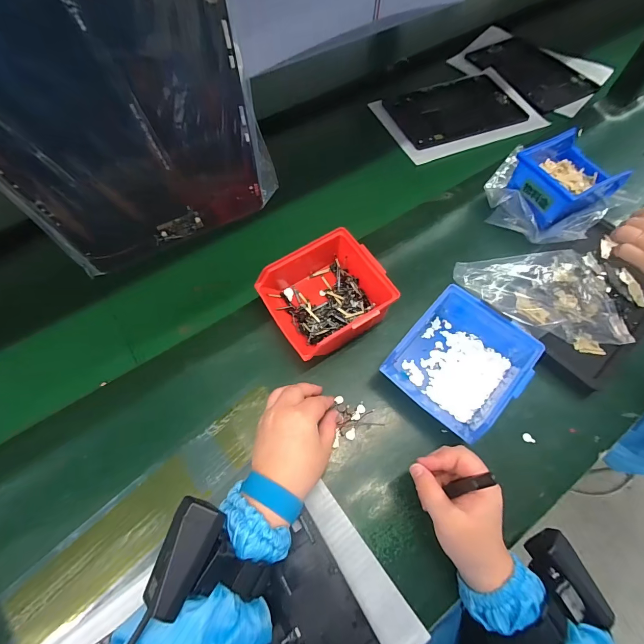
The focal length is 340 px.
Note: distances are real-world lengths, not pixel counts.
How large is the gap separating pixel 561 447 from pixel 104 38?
50.4 centimetres

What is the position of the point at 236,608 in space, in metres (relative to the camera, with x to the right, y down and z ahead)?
(-0.063, 0.212, 0.249)

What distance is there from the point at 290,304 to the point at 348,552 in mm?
284

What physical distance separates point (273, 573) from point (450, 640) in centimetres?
24.3

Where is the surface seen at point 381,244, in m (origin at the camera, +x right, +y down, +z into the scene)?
(0.089, -0.117, 0.503)

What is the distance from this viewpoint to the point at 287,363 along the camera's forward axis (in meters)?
0.416

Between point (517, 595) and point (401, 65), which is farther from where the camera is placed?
point (401, 65)

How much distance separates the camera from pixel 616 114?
609mm

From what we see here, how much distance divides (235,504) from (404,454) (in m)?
0.187

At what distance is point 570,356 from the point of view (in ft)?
1.349

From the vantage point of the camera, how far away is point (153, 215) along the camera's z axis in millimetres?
273

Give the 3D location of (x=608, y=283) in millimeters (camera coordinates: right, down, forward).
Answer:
(389, -52, 456)

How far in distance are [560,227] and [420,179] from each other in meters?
0.220

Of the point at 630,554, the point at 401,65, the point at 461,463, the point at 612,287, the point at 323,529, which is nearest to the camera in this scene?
the point at 461,463

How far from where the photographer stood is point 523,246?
0.489 metres

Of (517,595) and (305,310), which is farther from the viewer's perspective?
(305,310)

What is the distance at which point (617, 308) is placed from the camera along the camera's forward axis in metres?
0.433

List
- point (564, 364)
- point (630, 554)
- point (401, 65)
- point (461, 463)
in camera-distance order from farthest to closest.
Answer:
point (630, 554) > point (401, 65) > point (564, 364) > point (461, 463)

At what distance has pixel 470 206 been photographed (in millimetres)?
532

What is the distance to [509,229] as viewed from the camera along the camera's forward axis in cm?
50.8

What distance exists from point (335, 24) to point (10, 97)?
0.586m

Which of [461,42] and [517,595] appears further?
[461,42]

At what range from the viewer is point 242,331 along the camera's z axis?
44.2 centimetres
